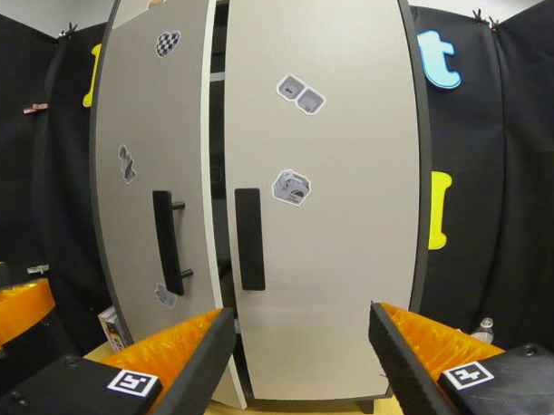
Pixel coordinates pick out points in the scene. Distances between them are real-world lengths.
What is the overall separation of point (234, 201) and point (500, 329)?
1.27 metres

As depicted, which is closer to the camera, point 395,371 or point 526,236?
point 395,371

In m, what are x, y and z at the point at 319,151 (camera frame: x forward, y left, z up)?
(0.357, -0.054, 0.079)

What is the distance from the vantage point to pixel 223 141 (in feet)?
1.21

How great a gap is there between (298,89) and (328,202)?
17.2cm

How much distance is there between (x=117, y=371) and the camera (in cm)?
7.3

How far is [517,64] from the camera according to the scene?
0.71 metres

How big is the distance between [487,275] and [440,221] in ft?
1.33

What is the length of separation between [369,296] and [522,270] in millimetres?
914

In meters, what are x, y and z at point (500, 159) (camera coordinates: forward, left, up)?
(0.889, -0.886, 0.191)

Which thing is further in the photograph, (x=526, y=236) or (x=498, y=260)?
(x=498, y=260)

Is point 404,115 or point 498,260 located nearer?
point 404,115

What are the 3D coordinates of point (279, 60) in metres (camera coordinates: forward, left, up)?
(0.341, -0.001, 0.221)

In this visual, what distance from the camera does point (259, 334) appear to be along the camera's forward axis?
420 mm

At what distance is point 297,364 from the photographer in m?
0.43

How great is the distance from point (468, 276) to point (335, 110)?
1073 millimetres

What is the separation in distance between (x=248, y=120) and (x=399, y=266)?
1.002 feet

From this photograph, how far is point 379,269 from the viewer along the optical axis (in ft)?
1.24

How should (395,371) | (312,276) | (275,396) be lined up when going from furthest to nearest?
1. (275,396)
2. (312,276)
3. (395,371)

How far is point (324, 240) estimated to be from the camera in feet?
1.24

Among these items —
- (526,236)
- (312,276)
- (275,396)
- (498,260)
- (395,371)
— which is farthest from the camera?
(498,260)

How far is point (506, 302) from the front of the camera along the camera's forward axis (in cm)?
86.2

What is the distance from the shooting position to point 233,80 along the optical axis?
1.158 feet
